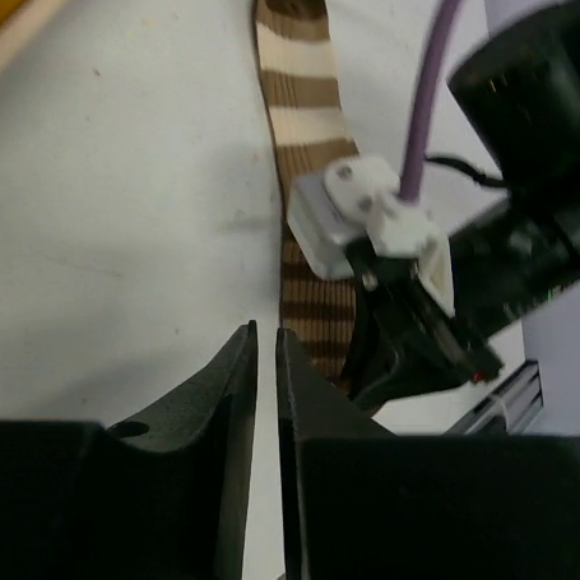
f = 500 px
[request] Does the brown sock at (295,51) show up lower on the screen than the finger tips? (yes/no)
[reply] No
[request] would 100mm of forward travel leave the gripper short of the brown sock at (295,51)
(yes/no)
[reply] Yes
